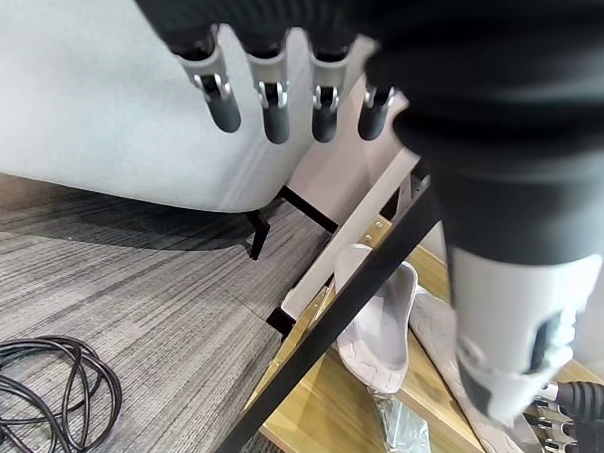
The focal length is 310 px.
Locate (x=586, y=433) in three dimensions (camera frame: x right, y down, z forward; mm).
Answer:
(266, 194, 273)

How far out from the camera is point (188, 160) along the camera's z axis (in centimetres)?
55.0

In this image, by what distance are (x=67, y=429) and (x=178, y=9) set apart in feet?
1.559

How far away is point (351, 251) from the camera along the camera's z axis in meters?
0.447

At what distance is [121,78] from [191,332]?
43.1 cm

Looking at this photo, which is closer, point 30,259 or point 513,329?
point 513,329

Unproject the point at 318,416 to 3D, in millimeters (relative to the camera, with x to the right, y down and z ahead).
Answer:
(25, 286, 453)

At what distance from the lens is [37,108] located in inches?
16.74

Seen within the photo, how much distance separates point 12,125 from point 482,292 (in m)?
0.584

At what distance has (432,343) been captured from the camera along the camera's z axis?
38.0 cm

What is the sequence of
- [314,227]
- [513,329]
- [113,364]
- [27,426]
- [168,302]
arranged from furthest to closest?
[314,227] > [168,302] > [113,364] > [27,426] > [513,329]

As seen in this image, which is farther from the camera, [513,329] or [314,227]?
[314,227]

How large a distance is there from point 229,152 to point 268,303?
386 mm

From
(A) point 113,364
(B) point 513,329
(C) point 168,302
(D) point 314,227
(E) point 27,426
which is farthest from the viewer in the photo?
(D) point 314,227

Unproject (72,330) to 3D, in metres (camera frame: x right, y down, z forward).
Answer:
(-0.354, 0.160, 0.477)

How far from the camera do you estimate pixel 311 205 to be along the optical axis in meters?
1.229

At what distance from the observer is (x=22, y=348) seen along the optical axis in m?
0.416

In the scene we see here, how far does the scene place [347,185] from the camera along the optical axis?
1133 millimetres

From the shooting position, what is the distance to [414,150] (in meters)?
0.066

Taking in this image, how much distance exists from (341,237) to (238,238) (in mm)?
384

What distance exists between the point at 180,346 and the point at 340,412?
0.297 metres

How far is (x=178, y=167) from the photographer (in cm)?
55.2

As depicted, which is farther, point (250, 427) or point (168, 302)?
point (168, 302)
